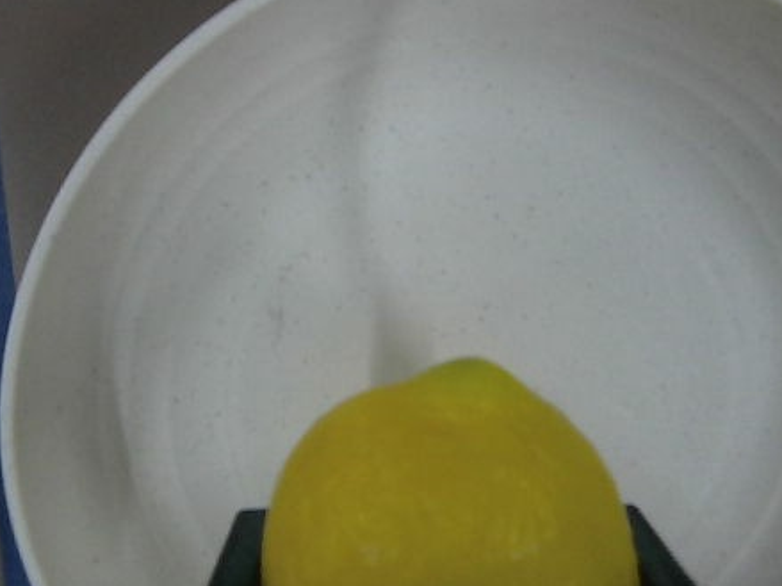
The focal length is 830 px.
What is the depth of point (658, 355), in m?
0.186
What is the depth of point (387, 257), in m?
0.179
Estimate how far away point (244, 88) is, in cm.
16.1
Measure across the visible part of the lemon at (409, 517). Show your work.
Real size ~ 5.8 cm
Opposite edges: (268, 517), (626, 517)
Size in pixels = 626 - 268 = 358 px
